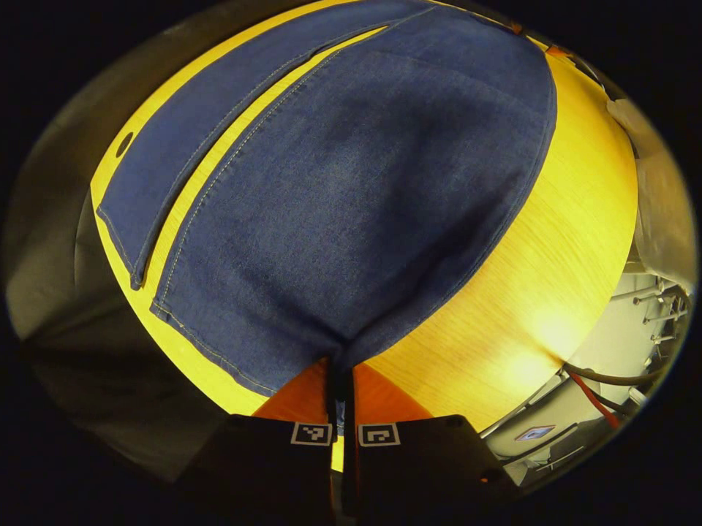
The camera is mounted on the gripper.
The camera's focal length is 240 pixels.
Give me the depth of the yellow table at x=537, y=277. Answer in cm.
Answer: 9.9
How far does the camera sit from the jeans at x=347, y=190? Answer in cm.
Answer: 11.7
Between the point at x=520, y=292 and the yellow table at x=537, y=277, what's the distance? Answer in cm.
Answer: 1.5
Estimate the camera's range to the point at x=213, y=208. Answer in cm.
Answer: 13.2
Say the depth of the point at x=401, y=365. Answer in cm.
Answer: 11.7
For the point at x=502, y=296 and the point at x=195, y=229, whose distance to the camera is larger?
Answer: point at x=195, y=229
what depth is the point at x=488, y=302 at
Answer in cm.
Answer: 10.6
What's the depth to the point at x=520, y=292? Answer in cm.
Answer: 10.2
